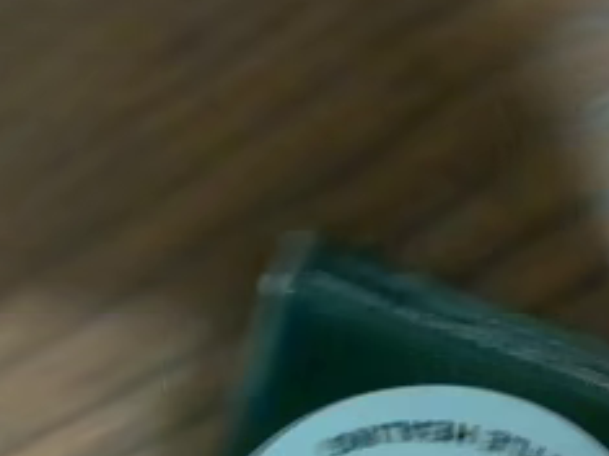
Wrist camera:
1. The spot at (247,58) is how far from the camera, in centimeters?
11.8
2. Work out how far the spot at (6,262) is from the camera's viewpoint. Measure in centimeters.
13.3
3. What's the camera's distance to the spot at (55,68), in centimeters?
12.3
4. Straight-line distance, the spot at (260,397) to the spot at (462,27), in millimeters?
55
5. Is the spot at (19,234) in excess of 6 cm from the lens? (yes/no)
yes
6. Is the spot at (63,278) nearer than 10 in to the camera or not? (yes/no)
yes
